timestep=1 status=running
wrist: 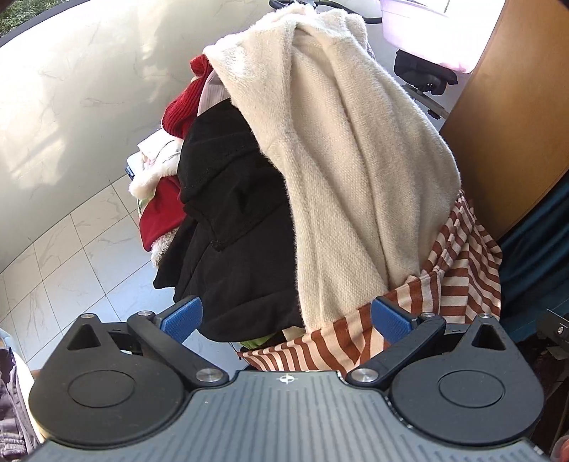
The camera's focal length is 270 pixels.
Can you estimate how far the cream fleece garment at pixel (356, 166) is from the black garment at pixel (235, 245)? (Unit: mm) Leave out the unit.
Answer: 176
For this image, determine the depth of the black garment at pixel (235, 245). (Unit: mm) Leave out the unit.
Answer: 334
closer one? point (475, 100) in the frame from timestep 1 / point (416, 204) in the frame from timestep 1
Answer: point (416, 204) in the frame from timestep 1
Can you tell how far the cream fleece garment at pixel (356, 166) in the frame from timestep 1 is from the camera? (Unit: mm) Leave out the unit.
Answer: 266
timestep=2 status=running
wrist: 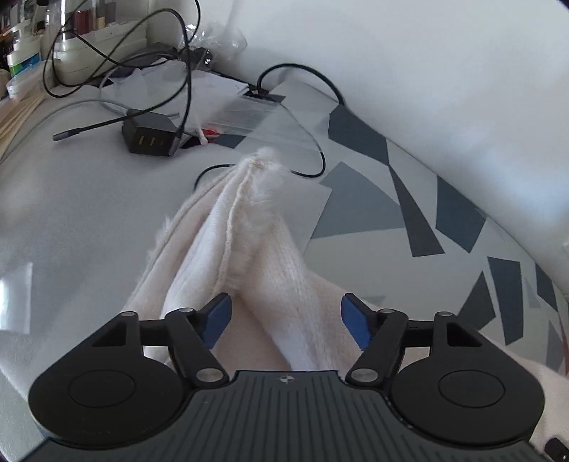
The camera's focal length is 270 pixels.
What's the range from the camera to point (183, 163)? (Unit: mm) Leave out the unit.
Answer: 238
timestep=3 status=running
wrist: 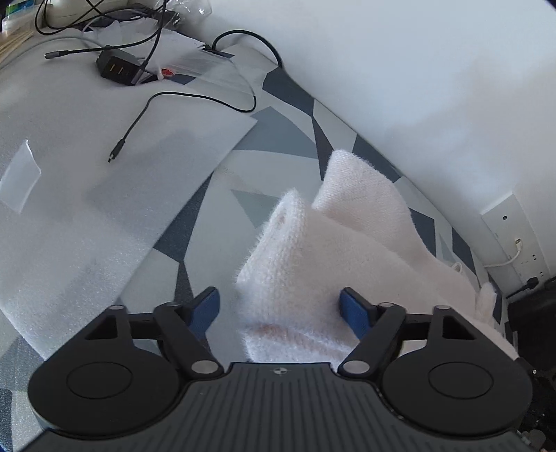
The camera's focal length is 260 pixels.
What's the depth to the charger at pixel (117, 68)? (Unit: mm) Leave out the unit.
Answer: 226
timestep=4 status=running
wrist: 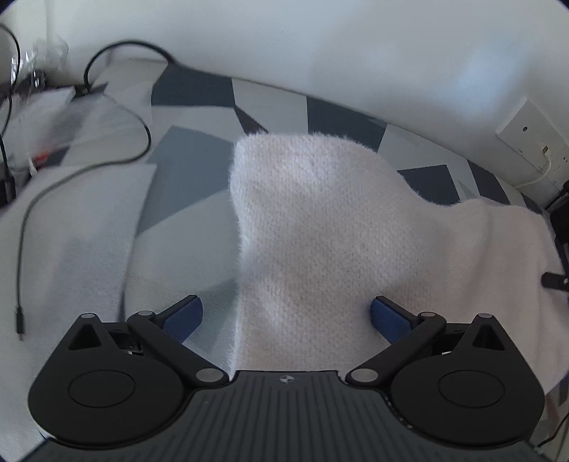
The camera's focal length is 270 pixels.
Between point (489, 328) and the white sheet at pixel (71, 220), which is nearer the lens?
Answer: point (489, 328)
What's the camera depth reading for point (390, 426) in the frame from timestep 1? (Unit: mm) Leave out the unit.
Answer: 39
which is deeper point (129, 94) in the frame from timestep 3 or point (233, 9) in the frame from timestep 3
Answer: point (233, 9) in the frame from timestep 3
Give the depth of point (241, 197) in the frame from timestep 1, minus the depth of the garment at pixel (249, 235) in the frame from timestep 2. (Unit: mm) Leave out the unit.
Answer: 145
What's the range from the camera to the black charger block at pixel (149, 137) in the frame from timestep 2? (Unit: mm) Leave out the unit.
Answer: 232
